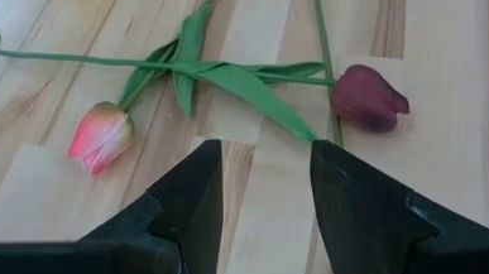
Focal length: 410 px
In image pixels, stepping by dx = x of the dark red tulip near 369,96 minus x of the pink tulip near 101,137 moves you which way, left or right? Right
Is it false that the pink tulip near 101,137 sits right of the photo's centre? Yes
